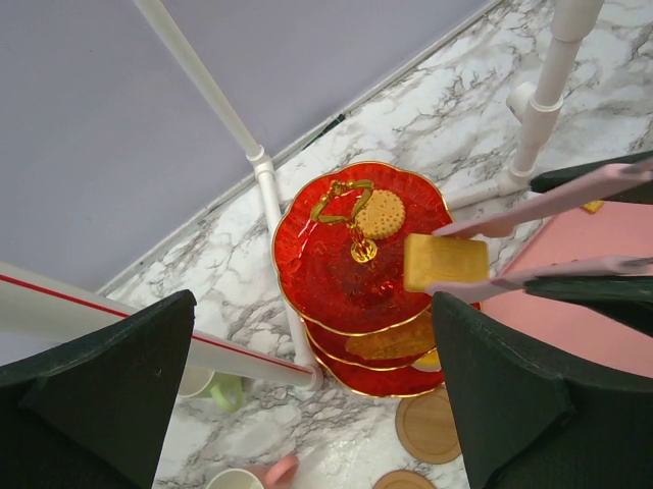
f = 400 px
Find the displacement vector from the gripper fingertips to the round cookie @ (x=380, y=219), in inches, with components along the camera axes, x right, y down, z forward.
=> (2.0, -1.8, 8.3)
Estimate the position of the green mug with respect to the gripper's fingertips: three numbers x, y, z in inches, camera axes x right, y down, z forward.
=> (-6.4, 6.1, 14.7)
